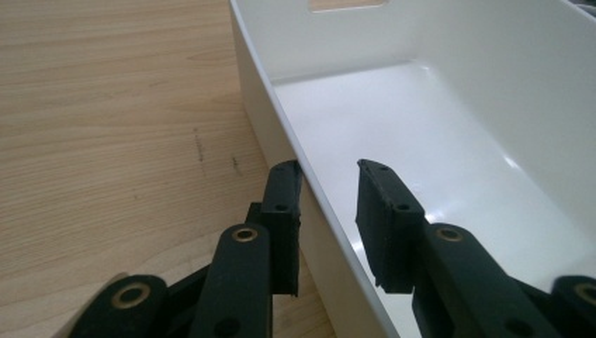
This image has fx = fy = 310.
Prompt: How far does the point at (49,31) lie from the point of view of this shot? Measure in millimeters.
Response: 258 millimeters

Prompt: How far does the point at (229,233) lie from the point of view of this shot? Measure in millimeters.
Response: 70 millimeters

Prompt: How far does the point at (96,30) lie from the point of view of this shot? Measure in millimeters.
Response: 266 millimeters

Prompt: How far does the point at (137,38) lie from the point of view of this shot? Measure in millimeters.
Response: 267 millimeters

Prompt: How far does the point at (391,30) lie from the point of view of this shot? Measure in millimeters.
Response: 258 millimeters

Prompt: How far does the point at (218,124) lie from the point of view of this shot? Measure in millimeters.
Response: 223 millimeters

